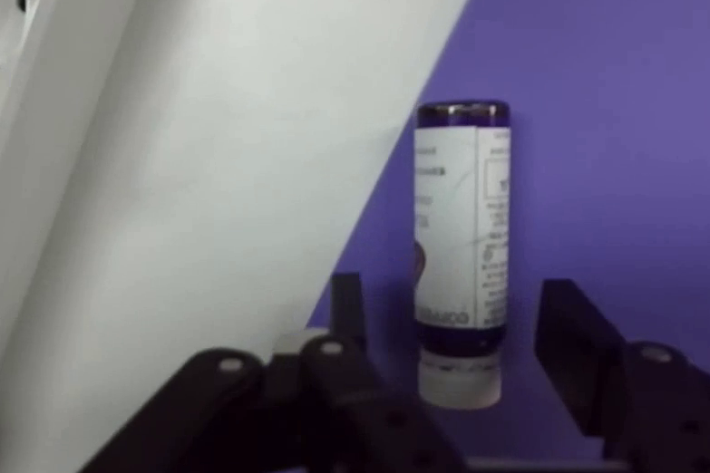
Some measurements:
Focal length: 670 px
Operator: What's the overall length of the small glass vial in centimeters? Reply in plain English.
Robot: Roughly 8.0 centimetres.
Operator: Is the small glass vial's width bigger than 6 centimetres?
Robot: no
